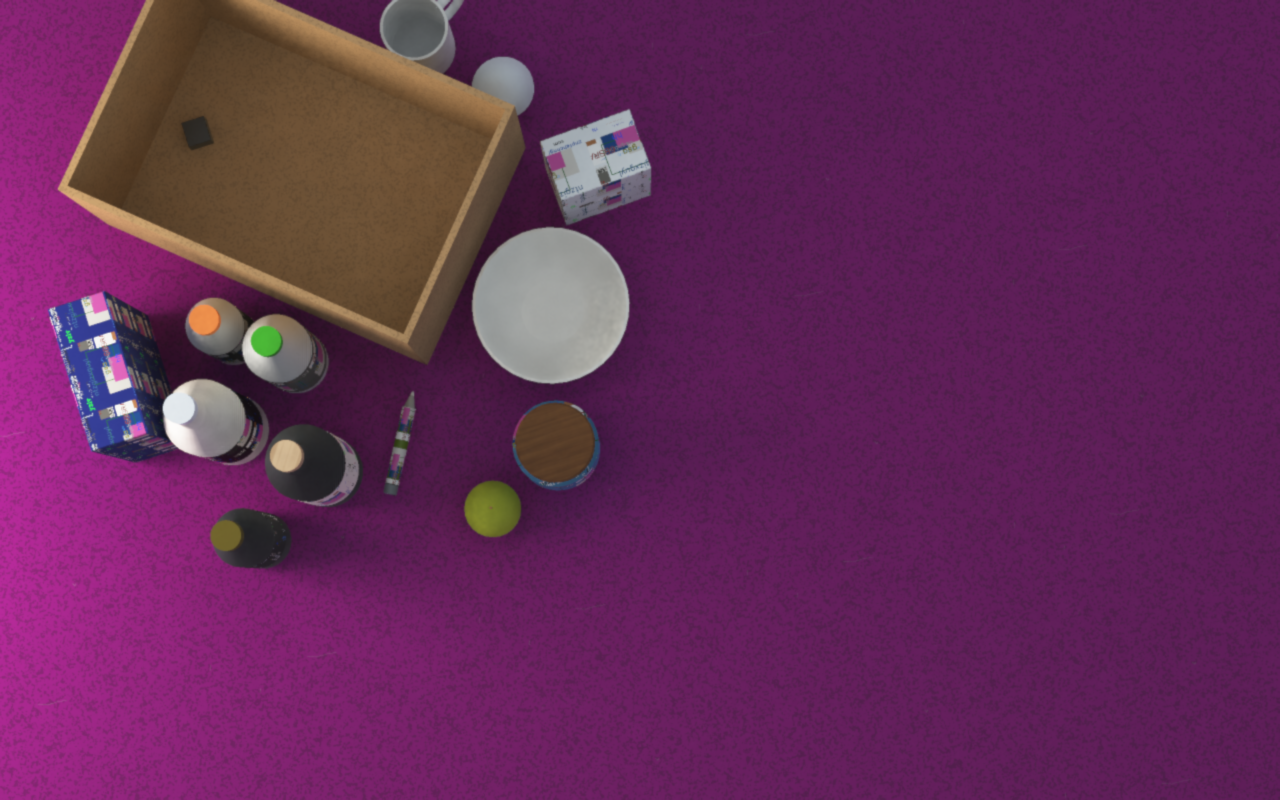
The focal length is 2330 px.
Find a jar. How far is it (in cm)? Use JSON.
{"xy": [556, 445], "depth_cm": 239.4}
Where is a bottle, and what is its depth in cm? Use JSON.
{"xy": [285, 354], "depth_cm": 234.0}
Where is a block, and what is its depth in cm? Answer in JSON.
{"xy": [197, 133], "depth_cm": 251.8}
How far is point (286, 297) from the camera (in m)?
2.423
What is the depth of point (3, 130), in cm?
254.1
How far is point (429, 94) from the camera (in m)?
2.428
